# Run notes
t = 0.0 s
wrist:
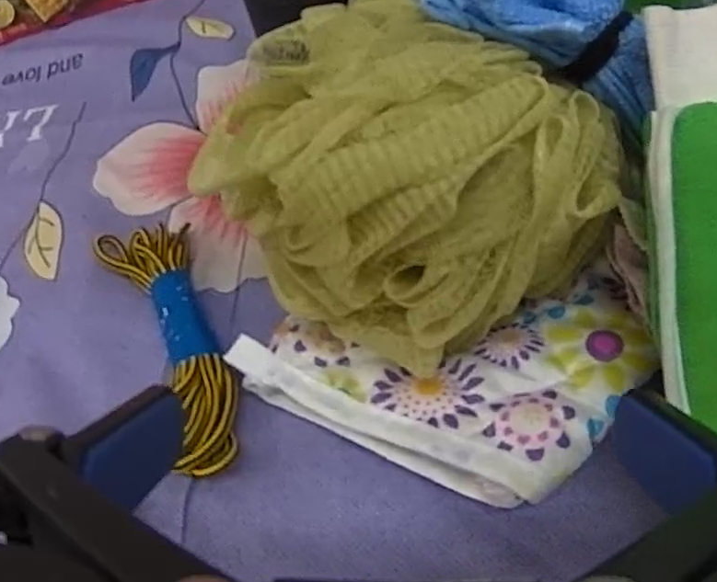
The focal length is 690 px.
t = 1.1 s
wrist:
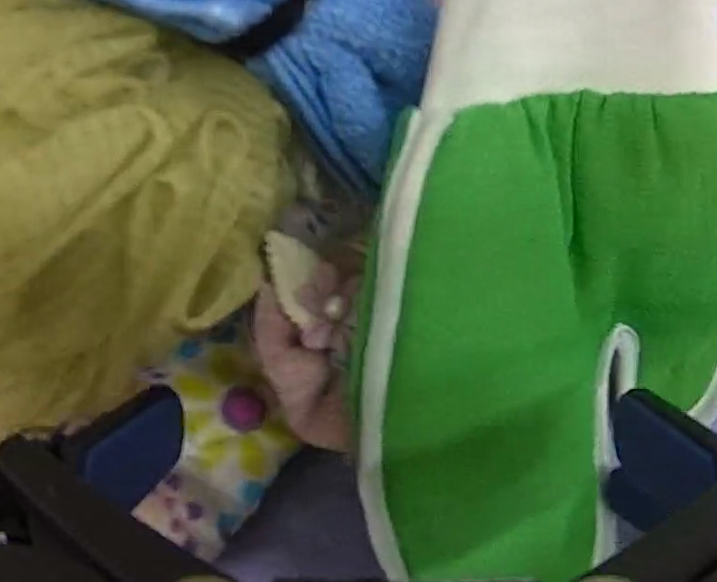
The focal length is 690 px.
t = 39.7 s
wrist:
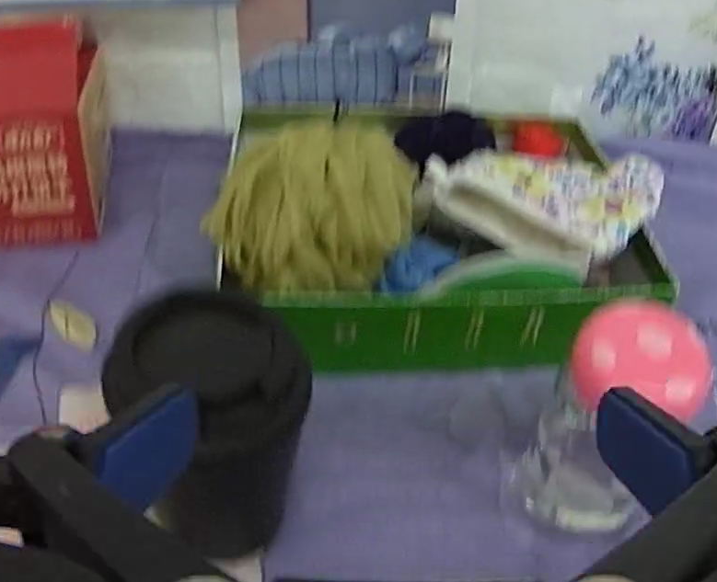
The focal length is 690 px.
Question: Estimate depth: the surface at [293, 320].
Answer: about 38.5 cm

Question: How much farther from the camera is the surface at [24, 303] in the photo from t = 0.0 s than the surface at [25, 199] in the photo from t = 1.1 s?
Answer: 18.9 cm

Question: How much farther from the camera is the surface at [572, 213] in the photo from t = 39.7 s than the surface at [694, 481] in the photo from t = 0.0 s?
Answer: 29.7 cm

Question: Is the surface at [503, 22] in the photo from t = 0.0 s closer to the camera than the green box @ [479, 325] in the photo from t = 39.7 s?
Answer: yes

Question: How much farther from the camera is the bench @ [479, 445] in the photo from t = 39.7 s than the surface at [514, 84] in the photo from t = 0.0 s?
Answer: 21.0 cm

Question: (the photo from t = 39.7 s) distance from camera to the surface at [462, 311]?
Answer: about 39.0 cm

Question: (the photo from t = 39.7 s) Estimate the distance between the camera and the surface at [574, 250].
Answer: about 38.0 cm

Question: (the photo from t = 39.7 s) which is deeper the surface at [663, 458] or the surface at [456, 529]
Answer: the surface at [456, 529]

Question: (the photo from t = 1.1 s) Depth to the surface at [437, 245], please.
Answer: about 14.1 cm

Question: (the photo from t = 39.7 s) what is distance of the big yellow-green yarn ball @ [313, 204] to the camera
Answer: about 36.7 cm

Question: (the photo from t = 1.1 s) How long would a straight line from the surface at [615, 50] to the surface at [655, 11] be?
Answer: about 1.6 cm

